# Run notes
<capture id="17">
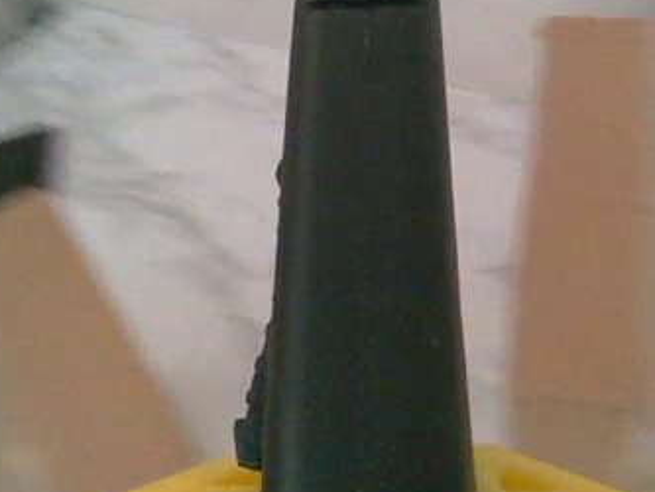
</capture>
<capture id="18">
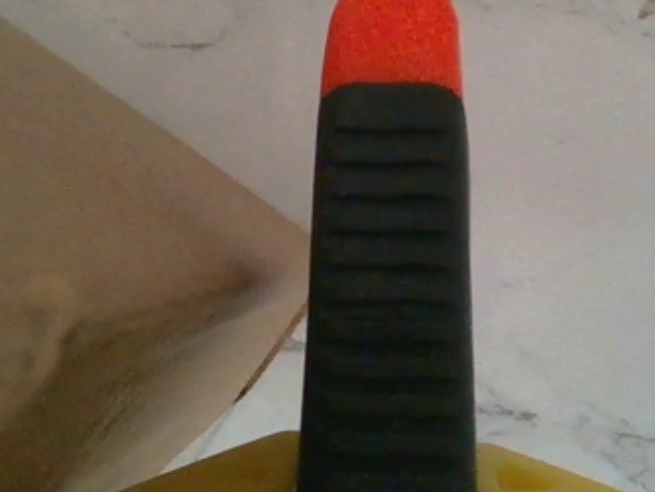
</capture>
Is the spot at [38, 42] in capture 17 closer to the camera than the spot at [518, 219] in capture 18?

no

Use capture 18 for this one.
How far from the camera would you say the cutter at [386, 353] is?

around 70 millimetres

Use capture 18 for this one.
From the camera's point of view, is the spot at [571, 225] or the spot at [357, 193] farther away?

the spot at [571, 225]

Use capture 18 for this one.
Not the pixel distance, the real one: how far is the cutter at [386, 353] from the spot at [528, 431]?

around 130 millimetres

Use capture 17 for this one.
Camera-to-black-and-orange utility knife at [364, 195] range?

around 64 millimetres

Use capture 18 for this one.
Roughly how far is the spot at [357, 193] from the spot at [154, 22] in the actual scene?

around 136 millimetres

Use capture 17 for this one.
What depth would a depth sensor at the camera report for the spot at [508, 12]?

around 554 millimetres

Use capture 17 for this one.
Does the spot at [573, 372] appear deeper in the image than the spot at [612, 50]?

no

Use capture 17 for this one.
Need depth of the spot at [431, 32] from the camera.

around 72 millimetres

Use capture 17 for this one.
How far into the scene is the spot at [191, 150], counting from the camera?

around 641 millimetres

